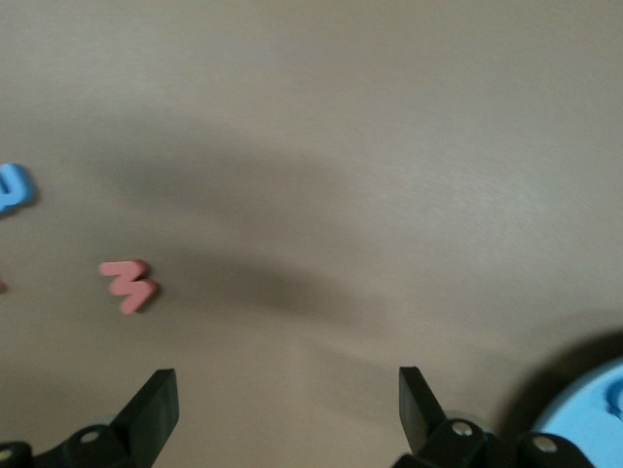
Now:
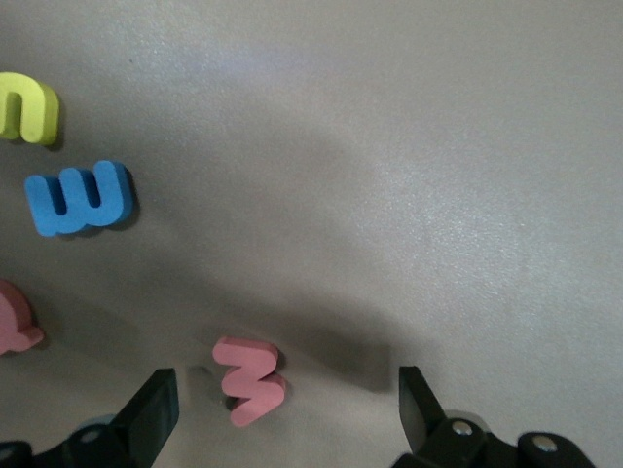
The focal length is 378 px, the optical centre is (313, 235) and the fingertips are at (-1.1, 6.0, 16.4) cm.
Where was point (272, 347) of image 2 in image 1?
[139, 261]
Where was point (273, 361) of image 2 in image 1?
[139, 269]
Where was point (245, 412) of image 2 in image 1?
[129, 304]
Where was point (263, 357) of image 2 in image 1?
[132, 267]
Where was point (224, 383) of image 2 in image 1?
[111, 287]
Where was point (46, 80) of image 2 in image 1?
out of view
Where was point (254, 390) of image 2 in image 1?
[131, 288]
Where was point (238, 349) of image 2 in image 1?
[115, 264]
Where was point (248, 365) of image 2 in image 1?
[123, 273]
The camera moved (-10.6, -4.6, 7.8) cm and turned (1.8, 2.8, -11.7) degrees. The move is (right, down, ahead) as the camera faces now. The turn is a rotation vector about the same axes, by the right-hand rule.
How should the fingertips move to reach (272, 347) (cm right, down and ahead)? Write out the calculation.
Match in image 1: (139, 261)
Lens distortion: small
Corrected for the turn = (139, 261) rotated by (-1.8, -2.8, 11.7) degrees = (113, 235)
Disparity in x = 113 - 272 = -159 px
Pixels from centre = 113 - 313 = -200 px
Depth = (focal length × move right - pixels from centre × move ahead) / disparity = (378 × (-10.6) - (-200) × 7.8) / (-159) = (-4006.8 - (-1560)) / (-159) = -2446.8 / (-159) = 15.4 cm
Right of the camera = (x - centre x) × depth / focal length = (272 - 313) × 15.4 / 378 = -1.7 cm
Down from the camera = (y - centre y) × depth / focal length = (347 - 235) × 15.4 / 378 = 4.6 cm
Offset = (right, down, depth) - fingertips = (-1.7, 4.6, 15.4) - (-1.1, 6.0, 16.4) = (-0.6, -1.4, -1.0) cm
If I closed now, would that point be between the fingertips? maybe
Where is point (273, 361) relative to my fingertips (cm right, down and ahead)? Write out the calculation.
Match in image 1: (139, 269)
Lens distortion: small
Corrected for the turn = (139, 269) rotated by (-1.8, -2.8, 11.7) degrees = (111, 243)
Disparity in x = 111 - 273 = -162 px
Pixels from centre = 111 - 313 = -202 px
Depth = (focal length × move right - pixels from centre × move ahead) / disparity = (378 × (-10.6) - (-202) × 7.8) / (-162) = (-4006.8 - (-1575.6)) / (-162) = -2431.2 / (-162) = 15.0 cm
Right of the camera = (x - centre x) × depth / focal length = (273 - 313) × 15.0 / 378 = -1.6 cm
Down from the camera = (y - centre y) × depth / focal length = (361 - 235) × 15.0 / 378 = 5.0 cm
Offset = (right, down, depth) - fingertips = (-1.6, 5.0, 15.0) - (-1.1, 6.0, 16.4) = (-0.5, -1.0, -1.4) cm
If I closed now, would that point be between the fingertips? maybe
